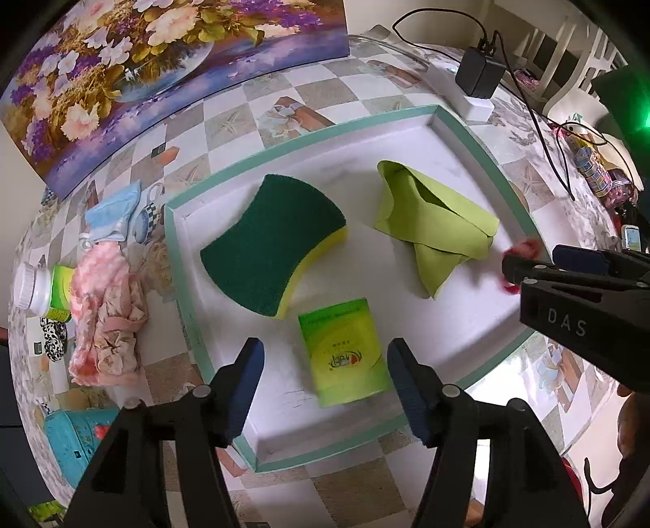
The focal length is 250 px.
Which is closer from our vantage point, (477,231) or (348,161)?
(477,231)

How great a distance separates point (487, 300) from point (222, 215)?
24.6cm

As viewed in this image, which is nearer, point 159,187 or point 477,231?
point 477,231

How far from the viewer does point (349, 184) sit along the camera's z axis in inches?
8.22

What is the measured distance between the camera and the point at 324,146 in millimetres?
212

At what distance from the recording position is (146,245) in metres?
0.21

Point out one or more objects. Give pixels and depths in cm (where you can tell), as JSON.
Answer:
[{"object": "black adapter", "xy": [479, 77]}, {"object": "light blue cloth", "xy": [111, 211]}, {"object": "folded lime cloth", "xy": [435, 223], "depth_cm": 17.2}, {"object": "pink floral cloth", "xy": [108, 317]}, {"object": "white-capped jar", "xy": [36, 288]}, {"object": "green tissue pack", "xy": [343, 351], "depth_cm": 15.4}]

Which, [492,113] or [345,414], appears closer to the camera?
[345,414]

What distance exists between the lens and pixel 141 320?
0.18 metres

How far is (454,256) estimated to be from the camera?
172 millimetres

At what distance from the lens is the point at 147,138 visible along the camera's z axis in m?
0.26

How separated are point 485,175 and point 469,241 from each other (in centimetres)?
8.7

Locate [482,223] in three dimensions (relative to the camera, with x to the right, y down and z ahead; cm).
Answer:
(13.7, -4.8, 18.1)

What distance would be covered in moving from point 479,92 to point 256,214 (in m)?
0.31

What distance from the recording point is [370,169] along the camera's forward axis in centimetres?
21.2

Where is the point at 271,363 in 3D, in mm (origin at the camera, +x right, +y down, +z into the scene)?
(-40, 63, 178)

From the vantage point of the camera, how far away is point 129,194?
20.8cm

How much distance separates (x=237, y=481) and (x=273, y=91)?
435mm
